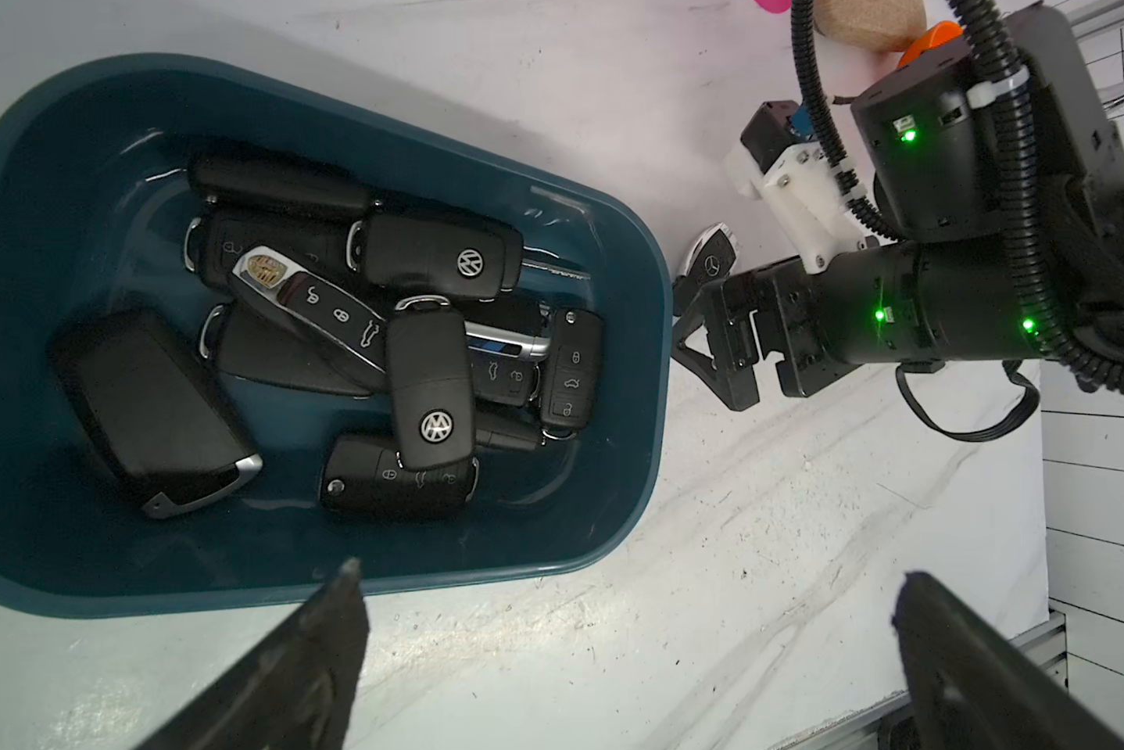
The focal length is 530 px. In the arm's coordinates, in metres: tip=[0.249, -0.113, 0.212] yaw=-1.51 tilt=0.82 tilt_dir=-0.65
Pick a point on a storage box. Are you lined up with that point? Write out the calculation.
Storage box: at (31, 194)
Where the gripper would land, going straight down: (412, 467)
Gap right in the picture ≈ -0.114 m
Gap up in the picture ≈ 0.087 m
Picture right, in the arm's axes = (cos(yaw), sin(yaw)) = (cos(-1.51), sin(-1.51)) = (0.061, -0.998)
Picture up, in the arm's axes = (-sin(yaw), cos(yaw)) = (0.998, 0.061)
Move = gap right · picture right + gap up · picture up = -0.114 · (0.061, -0.998) + 0.087 · (0.998, 0.061) = (0.080, 0.119) m
Goal = tip + move = (0.249, -0.113) + (0.080, 0.119) = (0.329, 0.006) m
Length of the move = √(0.080² + 0.119²) = 0.143 m
Lined up (within 0.02 m)? 0.143 ≥ 0.02, so no
